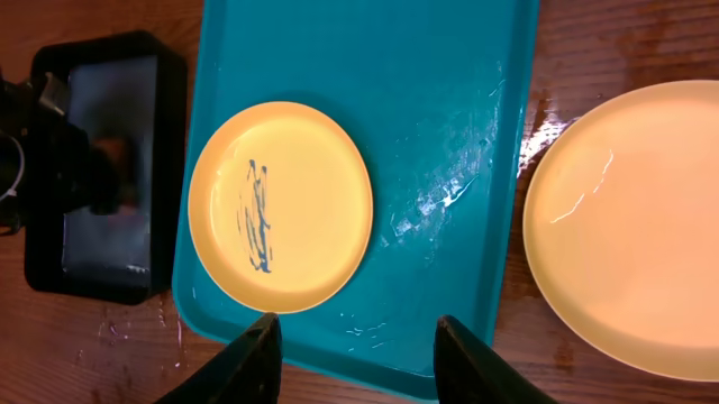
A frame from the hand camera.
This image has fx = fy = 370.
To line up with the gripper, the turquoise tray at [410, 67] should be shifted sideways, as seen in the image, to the left.
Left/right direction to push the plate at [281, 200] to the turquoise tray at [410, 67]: right.
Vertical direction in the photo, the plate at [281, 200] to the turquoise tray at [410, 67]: up.
